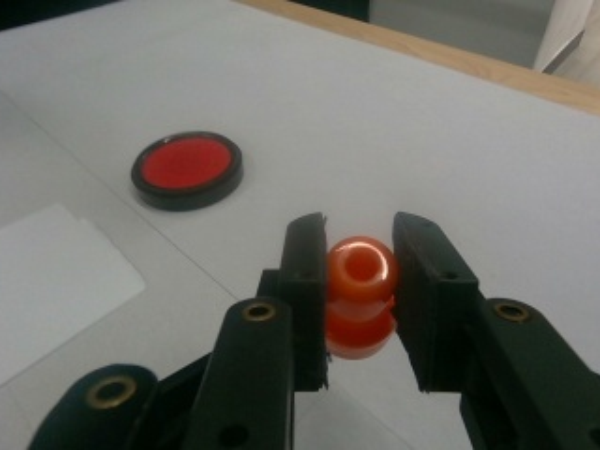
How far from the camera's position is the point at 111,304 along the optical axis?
20.0 cm

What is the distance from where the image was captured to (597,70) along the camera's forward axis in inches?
67.78

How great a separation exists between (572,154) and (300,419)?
24.9 centimetres

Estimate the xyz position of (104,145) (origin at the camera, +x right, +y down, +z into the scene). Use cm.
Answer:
(-14.2, -5.8, 30.3)

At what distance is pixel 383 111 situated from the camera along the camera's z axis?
317 mm

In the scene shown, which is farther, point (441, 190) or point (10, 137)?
point (10, 137)

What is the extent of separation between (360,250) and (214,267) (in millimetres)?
131

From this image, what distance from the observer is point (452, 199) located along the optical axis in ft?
0.786

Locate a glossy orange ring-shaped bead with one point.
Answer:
(359, 291)

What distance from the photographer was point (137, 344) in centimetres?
18.4

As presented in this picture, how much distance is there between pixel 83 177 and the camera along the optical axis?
0.907 ft

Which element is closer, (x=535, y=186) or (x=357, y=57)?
(x=535, y=186)

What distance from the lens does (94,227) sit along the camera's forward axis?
0.787 ft

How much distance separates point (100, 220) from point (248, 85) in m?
0.183

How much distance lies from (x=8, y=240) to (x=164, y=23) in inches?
13.60

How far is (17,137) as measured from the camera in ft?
1.036

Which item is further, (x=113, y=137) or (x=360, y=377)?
(x=113, y=137)

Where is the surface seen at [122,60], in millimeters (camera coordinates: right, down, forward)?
(-174, -162, 411)
